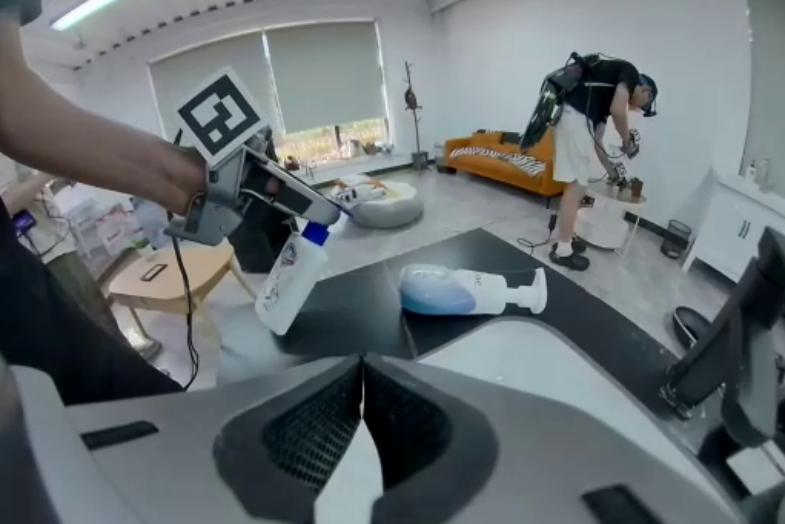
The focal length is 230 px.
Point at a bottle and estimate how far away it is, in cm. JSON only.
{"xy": [430, 289], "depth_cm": 24.9}
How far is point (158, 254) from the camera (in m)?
1.301
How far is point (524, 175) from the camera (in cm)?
219.1
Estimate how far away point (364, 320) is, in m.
0.282
